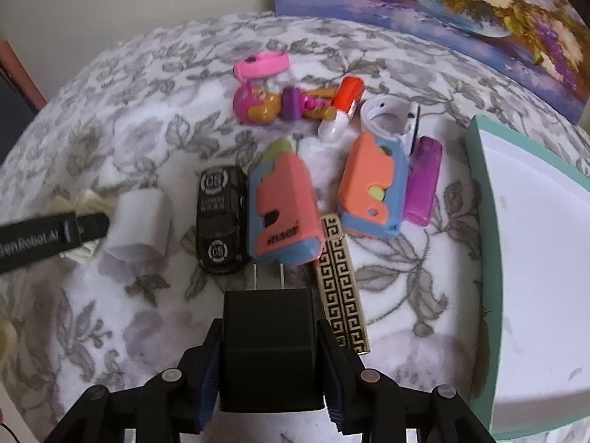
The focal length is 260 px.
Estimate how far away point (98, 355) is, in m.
0.149
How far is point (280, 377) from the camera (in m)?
0.090
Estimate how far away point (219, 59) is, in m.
0.262
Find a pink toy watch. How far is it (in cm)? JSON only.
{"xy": [261, 65], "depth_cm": 20.0}
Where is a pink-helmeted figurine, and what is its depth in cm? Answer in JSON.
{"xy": [256, 103], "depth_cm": 17.4}
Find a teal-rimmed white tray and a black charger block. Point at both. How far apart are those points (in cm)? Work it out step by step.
Teal-rimmed white tray: pixel (485, 276), depth ≈ 12.2 cm
Black charger block: pixel (269, 341), depth ≈ 9.6 cm
Difference in the image plane ≈ 13.6 cm
Depth difference = 12.2 − 9.6 = 2.6 cm
Total distance = √(difference in the image plane² + depth difference²) = √(13.6² + 2.6²) = 13.8 cm
